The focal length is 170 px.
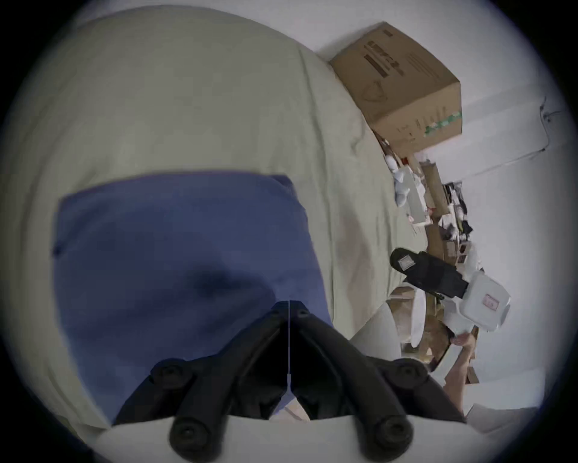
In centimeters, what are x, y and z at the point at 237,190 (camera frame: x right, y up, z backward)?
(-5.0, 3.9, -15.6)

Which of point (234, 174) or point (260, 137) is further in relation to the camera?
point (260, 137)

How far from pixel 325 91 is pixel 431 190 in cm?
137.7

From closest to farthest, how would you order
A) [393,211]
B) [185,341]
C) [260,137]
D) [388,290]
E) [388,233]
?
[185,341] → [260,137] → [388,290] → [388,233] → [393,211]

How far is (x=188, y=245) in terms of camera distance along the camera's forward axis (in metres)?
0.117

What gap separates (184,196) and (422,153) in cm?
180.7

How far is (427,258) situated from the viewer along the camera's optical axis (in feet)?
0.640

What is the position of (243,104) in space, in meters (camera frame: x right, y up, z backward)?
(-0.063, 0.178, -0.189)

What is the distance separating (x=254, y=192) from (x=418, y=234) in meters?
0.825

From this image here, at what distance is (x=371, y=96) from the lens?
1.836 feet

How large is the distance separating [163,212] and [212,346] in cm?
11.2

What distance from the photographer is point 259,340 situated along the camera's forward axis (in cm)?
6.7

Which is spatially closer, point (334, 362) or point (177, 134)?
point (334, 362)

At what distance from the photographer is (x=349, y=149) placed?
1.170 ft

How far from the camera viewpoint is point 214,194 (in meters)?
0.141

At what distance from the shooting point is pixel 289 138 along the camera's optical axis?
9.00 inches

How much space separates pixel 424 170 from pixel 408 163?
506 millimetres

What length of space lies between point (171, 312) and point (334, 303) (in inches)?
7.38

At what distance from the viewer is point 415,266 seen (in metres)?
0.205

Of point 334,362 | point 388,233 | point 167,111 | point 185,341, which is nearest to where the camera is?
point 334,362

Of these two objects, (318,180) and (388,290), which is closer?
(318,180)

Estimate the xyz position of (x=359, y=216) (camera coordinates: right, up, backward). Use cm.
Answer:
(13.2, 3.0, -30.3)

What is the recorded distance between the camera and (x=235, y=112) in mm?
177
